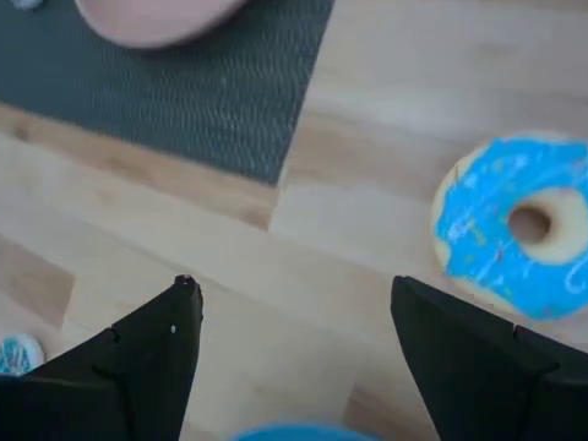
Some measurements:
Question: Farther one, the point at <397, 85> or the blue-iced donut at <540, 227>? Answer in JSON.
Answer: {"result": "point at <397, 85>"}

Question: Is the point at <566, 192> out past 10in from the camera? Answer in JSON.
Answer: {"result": false}

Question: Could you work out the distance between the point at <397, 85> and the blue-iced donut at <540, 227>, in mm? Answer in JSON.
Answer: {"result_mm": 105}

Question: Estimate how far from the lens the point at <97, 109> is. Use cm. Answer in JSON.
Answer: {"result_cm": 30.9}

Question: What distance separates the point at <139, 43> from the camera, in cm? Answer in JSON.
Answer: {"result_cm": 26.5}

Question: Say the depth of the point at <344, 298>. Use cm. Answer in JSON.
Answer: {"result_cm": 23.2}

